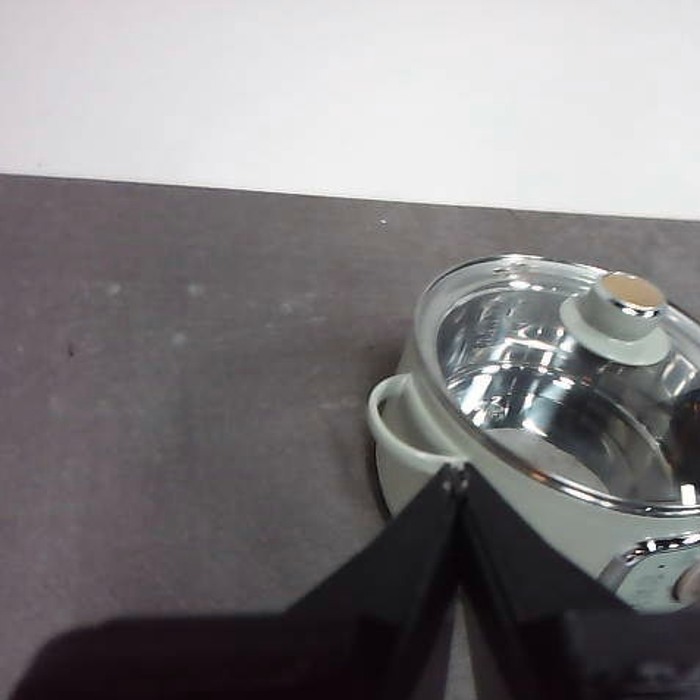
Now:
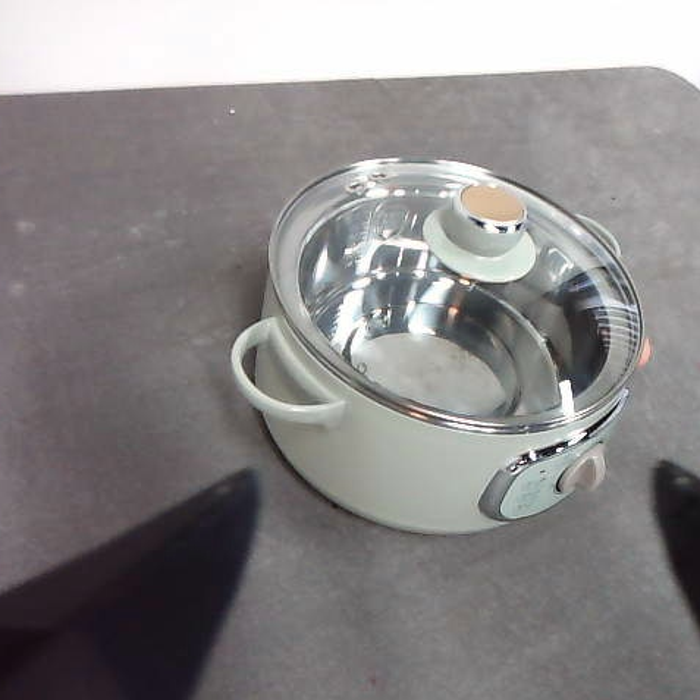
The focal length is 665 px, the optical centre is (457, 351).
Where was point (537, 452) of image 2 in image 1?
[657, 542]
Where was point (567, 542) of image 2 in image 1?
hidden
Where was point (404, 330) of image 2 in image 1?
[518, 426]
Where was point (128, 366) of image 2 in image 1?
[262, 417]
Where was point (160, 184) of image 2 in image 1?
[313, 271]
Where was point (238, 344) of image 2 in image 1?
[376, 392]
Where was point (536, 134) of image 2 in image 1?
[658, 269]
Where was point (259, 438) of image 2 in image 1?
[369, 501]
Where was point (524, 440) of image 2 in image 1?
[644, 524]
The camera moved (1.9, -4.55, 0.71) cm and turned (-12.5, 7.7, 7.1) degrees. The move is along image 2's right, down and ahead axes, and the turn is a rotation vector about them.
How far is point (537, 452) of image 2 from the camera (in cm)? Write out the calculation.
Same point in image 1: (657, 542)
Lens distortion: small
Corrected for the turn = (657, 542) rotated by (12.5, -7.7, -7.1) degrees = (570, 370)
Parallax in y = 370 − 452 = -82 px
Pixels from centre = 370 − 351 = 19 px
Depth = (focal length × move down − pixels from centre × move ahead) / parallax = (665 × (-4.55) − 19 × 0.71) / (-82) = (-3025.75 − 13.49) / (-82) = -3039.24 / (-82) = 37.1 cm
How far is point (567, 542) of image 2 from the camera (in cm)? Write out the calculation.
Same point in image 1: hidden, so can't triangulate
Estimated depth ≈ 46.5 cm
